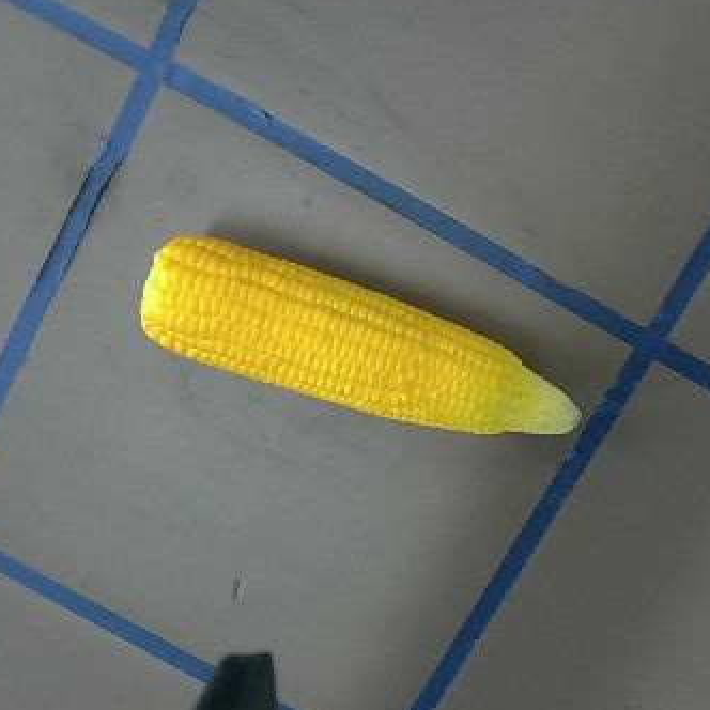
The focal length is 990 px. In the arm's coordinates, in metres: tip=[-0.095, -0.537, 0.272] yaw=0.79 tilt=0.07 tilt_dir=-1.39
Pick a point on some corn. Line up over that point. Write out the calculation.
Corn: pixel (257, 315)
Spot straight below the gripper: (548, 346)
Gap right in the image ≈ -0.114 m
Gap up in the image ≈ 0.022 m
Image right, in the arm's axes = (cos(yaw), sin(yaw)) = (cos(0.79), sin(0.79)) = (0.704, 0.710)
Image up, in the arm's axes = (-sin(yaw), cos(yaw)) = (-0.710, 0.704)
Move = gap right * image right + gap up * image up = -0.114 * (0.704, 0.710) + 0.022 * (-0.710, 0.704) = (-0.096, -0.065) m
Goal = tip + move = (-0.095, -0.537) + (-0.096, -0.065) = (-0.191, -0.602) m
Distance to move = sqrt((-0.096)^2 + (-0.065)^2) = 0.116 m
Lined up to begin with (within 0.02 m)? 0.116 >= 0.02, so no
